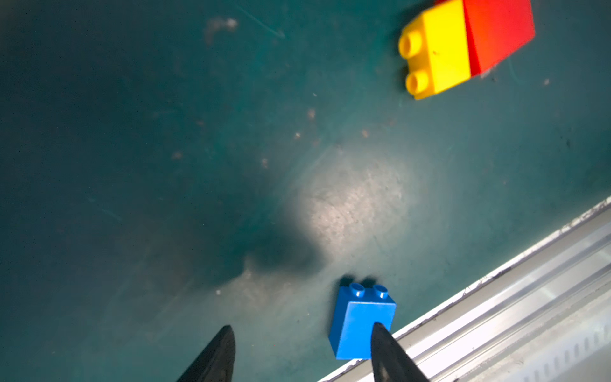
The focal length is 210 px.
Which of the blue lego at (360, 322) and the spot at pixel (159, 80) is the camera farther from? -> The blue lego at (360, 322)
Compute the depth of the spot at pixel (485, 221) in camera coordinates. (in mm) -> 146 mm
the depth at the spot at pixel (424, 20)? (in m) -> 0.094 m
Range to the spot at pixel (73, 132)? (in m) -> 0.093 m
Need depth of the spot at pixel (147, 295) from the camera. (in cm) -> 11.7 cm
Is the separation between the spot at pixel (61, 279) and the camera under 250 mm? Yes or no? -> Yes
